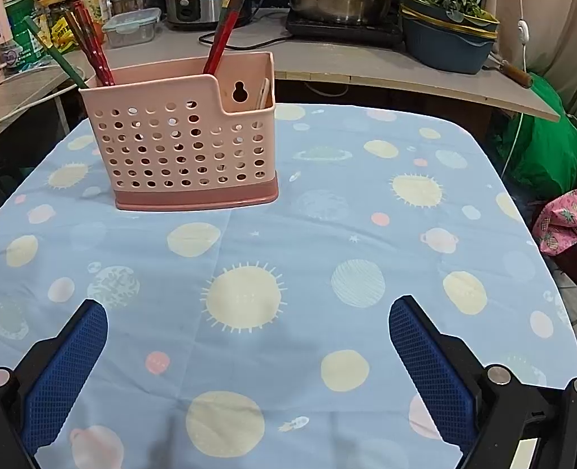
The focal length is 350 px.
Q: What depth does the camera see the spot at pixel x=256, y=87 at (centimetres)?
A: 34.0 cm.
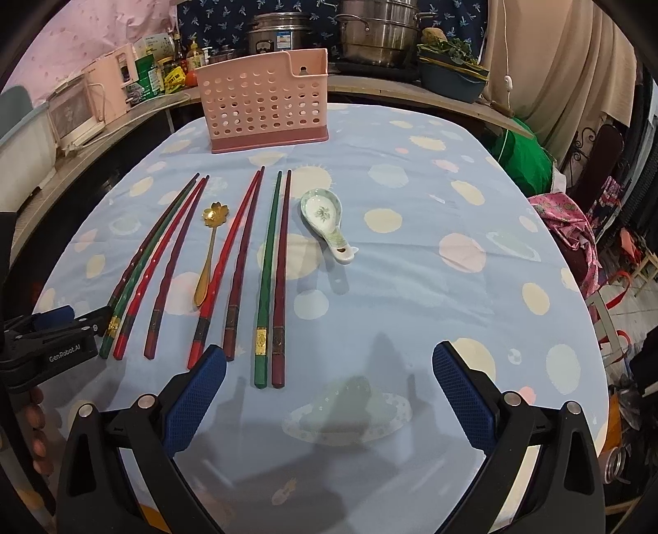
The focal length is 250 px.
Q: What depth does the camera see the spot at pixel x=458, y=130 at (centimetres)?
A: 44.6 cm.
